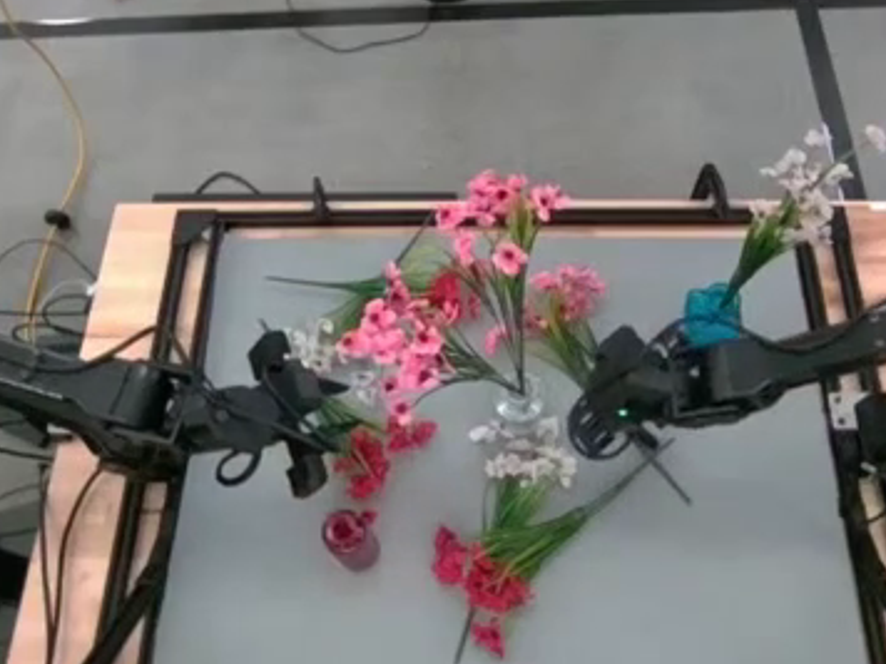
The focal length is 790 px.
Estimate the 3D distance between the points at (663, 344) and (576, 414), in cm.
13.8
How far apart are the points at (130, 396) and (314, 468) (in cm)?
19.5
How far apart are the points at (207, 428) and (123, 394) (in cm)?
9.3
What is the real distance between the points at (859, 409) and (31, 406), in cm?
92.7
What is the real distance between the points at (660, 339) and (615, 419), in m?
0.110
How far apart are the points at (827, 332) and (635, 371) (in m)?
0.182
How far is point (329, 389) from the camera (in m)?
0.930
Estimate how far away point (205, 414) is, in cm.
73.0
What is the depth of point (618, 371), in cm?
80.5
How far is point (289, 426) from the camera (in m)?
0.843
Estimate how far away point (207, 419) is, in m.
0.732
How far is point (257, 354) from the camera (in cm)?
89.6
